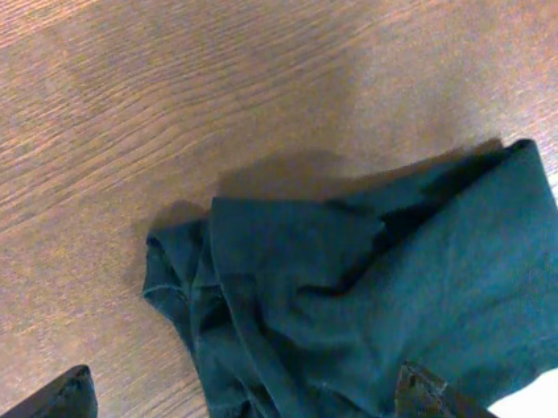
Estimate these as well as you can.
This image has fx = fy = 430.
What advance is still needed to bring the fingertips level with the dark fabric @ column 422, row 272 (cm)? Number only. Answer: 15.8
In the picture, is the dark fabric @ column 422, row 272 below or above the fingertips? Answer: above
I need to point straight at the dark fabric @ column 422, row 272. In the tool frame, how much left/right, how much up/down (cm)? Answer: 10.8 right, 6.5 down
